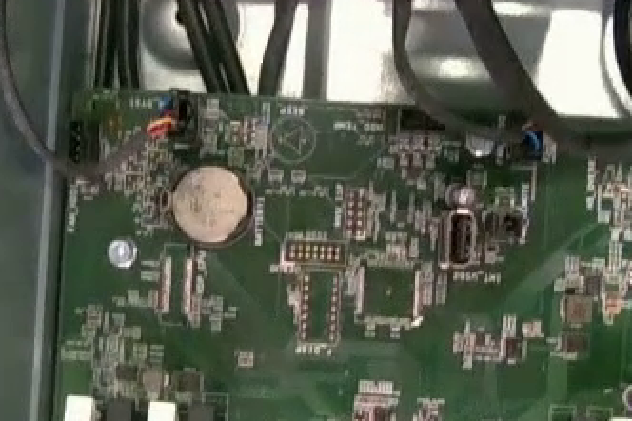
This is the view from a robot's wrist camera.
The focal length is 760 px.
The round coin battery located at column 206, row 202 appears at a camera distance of 20 centimeters.
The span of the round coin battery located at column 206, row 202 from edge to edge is 2 centimeters.
